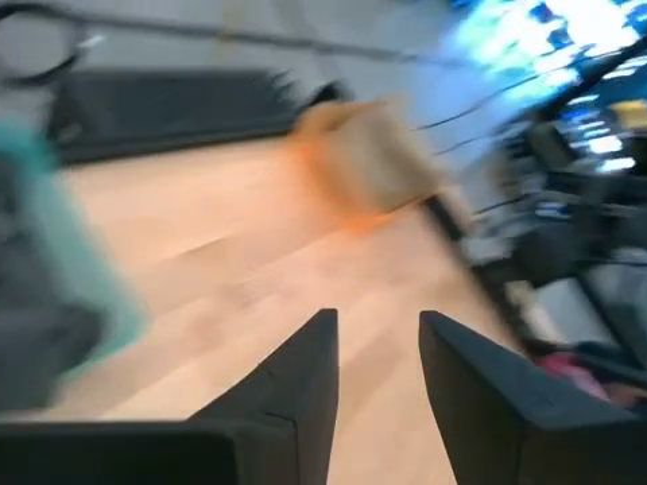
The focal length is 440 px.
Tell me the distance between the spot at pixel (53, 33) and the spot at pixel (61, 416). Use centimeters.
roughly 160.5 centimeters
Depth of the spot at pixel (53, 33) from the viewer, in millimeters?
roughly 1472 millimeters
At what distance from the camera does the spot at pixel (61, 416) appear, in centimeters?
roughly 29.8 centimeters
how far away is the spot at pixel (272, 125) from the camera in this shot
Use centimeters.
roughly 56.7 centimeters
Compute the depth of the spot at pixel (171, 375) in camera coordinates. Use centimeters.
roughly 35.6 centimeters
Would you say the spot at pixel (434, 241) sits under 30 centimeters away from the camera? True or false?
false
